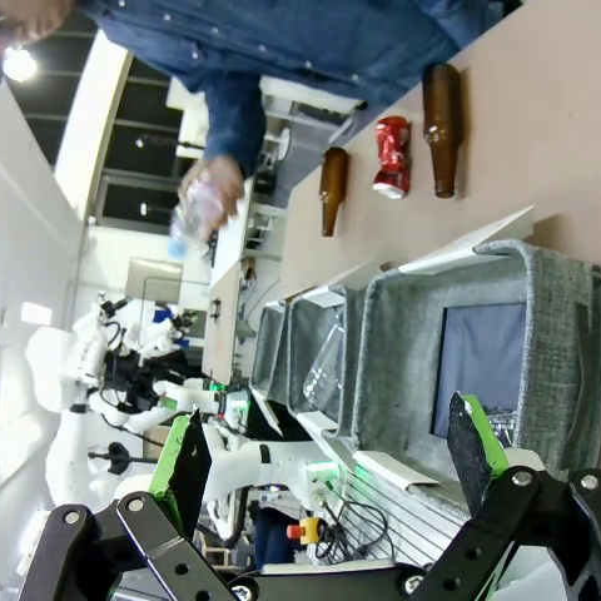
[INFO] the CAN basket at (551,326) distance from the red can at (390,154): 470 mm
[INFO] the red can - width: 50 mm
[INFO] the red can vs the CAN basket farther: the red can
